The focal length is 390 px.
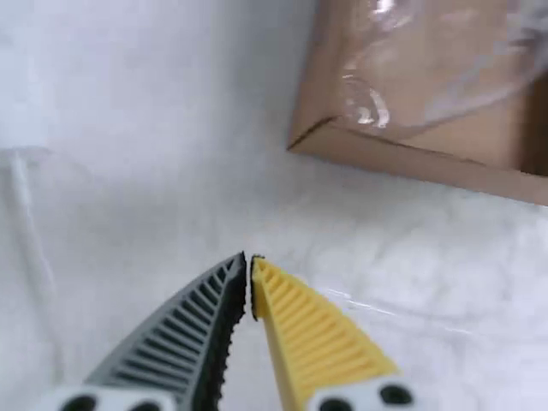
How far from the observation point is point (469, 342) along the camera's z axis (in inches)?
7.38

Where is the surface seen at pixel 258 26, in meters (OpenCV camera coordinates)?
(-0.008, -0.081, 0.173)

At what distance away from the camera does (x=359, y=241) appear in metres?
0.179

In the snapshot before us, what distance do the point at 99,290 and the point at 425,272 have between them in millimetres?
145

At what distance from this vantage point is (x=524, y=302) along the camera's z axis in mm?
196

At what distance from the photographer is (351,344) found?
87 millimetres

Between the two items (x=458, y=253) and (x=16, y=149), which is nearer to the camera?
(x=16, y=149)

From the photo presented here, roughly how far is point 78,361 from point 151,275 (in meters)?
0.042

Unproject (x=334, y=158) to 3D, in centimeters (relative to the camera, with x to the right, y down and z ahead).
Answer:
(2.7, -2.1, 17.2)

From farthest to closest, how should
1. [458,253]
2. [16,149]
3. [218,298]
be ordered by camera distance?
[458,253], [16,149], [218,298]

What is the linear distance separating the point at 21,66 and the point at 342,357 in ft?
0.520

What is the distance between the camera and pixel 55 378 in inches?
5.80

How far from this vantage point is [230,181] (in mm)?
168

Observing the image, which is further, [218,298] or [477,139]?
[477,139]

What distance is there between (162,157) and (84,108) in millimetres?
36

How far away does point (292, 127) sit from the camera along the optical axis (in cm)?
17.5

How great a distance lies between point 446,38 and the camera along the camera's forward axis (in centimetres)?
19.2
